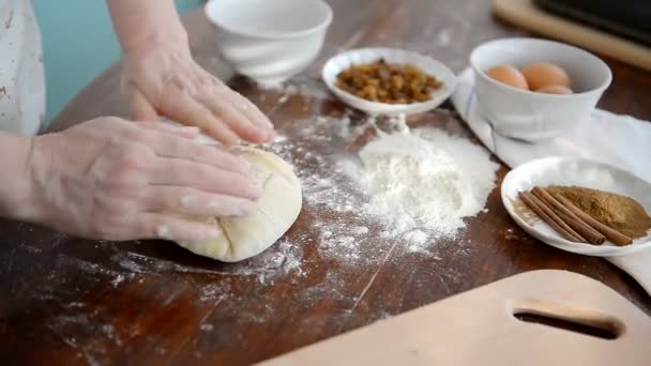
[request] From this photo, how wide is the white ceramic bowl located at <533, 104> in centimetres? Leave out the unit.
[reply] 14.3
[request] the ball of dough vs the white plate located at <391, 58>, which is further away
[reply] white plate
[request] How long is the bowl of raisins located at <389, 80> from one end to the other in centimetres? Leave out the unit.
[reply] 15.8
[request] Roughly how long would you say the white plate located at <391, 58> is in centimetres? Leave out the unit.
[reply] 16.3
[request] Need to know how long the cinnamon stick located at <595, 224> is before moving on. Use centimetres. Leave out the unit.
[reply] 8.7
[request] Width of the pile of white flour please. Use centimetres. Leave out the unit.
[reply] 15.5
